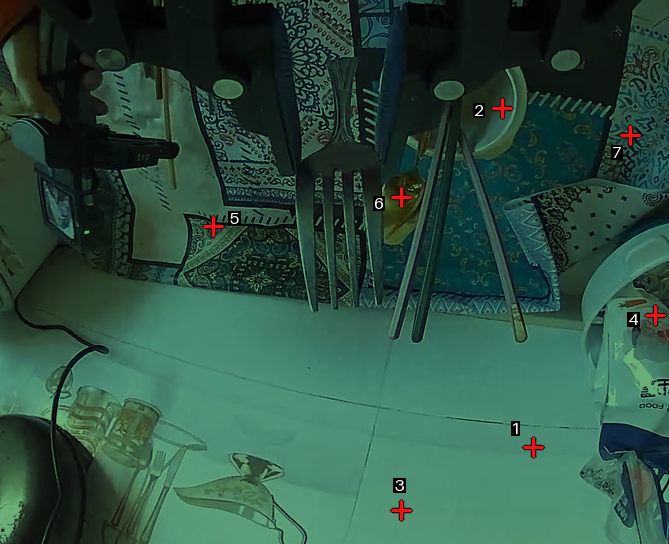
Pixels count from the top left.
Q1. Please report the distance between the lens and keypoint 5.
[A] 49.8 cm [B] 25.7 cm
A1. [A]

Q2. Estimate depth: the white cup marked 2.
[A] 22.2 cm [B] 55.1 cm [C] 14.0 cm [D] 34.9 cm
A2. [A]

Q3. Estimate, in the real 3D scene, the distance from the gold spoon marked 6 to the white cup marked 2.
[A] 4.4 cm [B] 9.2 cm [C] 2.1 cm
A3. [B]

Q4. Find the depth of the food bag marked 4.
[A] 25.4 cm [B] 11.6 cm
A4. [A]

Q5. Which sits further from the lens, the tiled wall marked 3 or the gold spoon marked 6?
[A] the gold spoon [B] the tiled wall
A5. [B]

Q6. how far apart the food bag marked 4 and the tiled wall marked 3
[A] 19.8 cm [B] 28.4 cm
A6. [B]

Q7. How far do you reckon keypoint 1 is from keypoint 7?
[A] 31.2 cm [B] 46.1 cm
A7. [A]

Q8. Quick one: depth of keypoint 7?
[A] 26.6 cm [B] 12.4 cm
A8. [A]

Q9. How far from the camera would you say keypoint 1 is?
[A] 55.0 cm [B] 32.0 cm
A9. [B]

